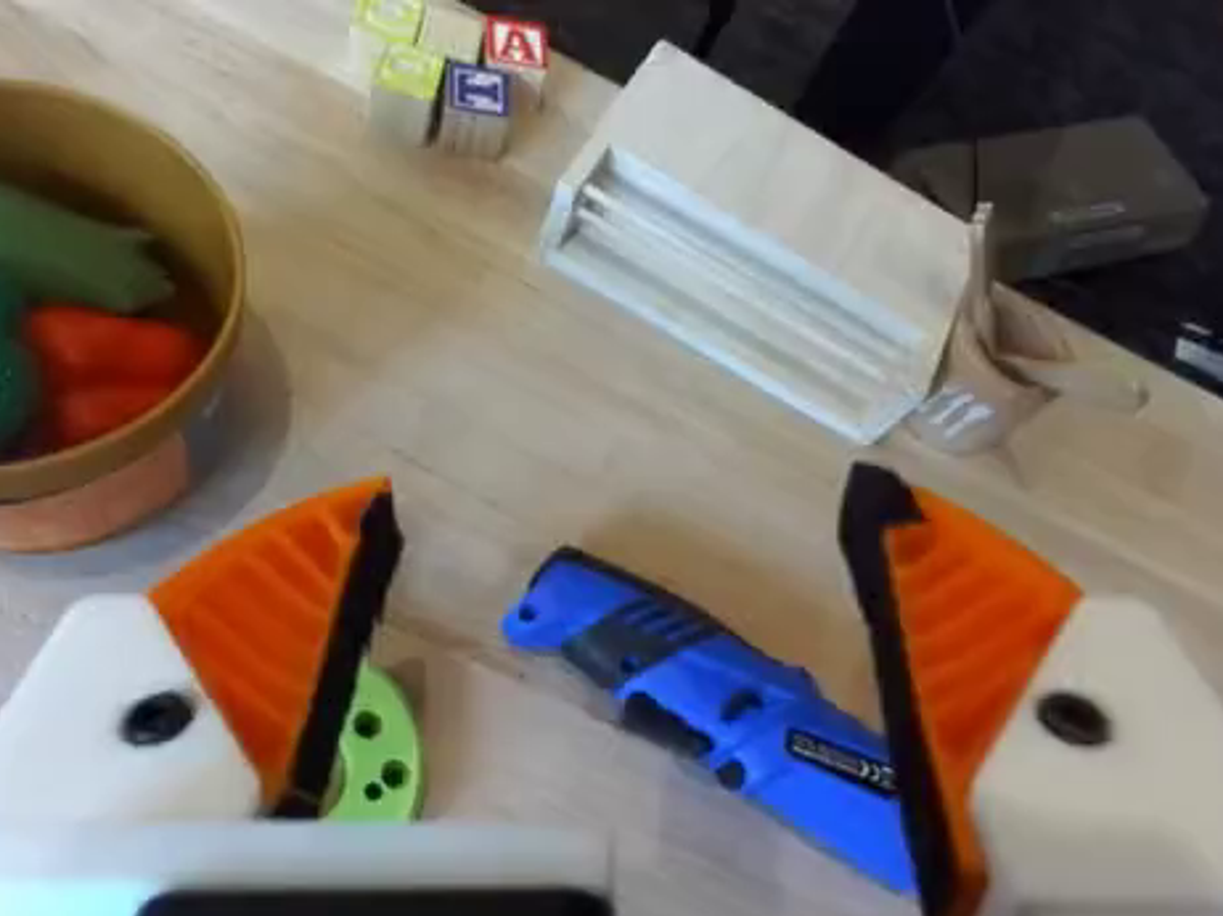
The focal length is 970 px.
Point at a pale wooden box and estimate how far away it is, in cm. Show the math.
Pixel: (771, 252)
Edge pixels: (588, 141), (941, 355)
Span in pixels = √((941 - 588)² + (355 - 141)²) = 413 px
Real span ≈ 18.3 cm
Depth = focal length × real span / span in pixels = 970 × 18.3 / 413 = 43.0 cm
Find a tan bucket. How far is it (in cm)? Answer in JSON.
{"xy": [51, 491], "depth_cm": 27.4}
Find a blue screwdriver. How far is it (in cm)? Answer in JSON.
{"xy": [716, 702], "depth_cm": 34.2}
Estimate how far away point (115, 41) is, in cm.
45.0
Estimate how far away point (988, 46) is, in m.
2.012
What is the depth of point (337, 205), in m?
0.444
